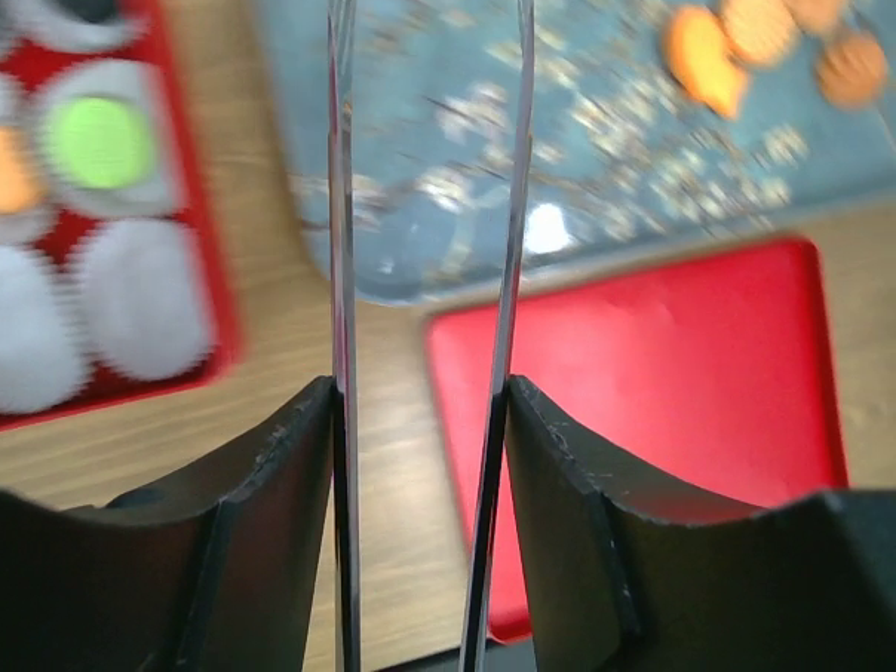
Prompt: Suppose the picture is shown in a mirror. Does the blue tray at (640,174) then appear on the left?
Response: yes

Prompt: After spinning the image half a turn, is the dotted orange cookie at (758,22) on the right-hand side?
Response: no

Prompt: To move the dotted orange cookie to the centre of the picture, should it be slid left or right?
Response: left

